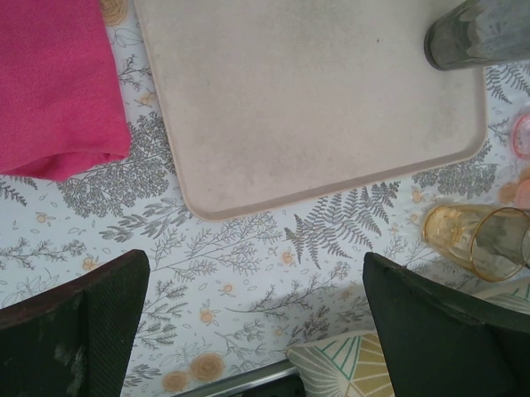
In which lateral direction, left or right, does the bright pink cloth @ 47,119 sit relative to the gripper?
=> left
To grab the patterned pillow @ 342,368, do I steer left or right?
=> right
Please estimate how far the patterned pillow @ 342,368 lies ahead of the gripper tips along its pointing axis. (Unit: inches) Number only.
=> 1
Is the fingertip distance to the pale pink-beige rectangular tray @ 295,100 shorter than 6 inches? Return a boolean.
=> false
How far forward, along the gripper's axis, is the bright pink cloth @ 47,119 from the tips of the jaws? (Unit: inches) Number only.
=> 7
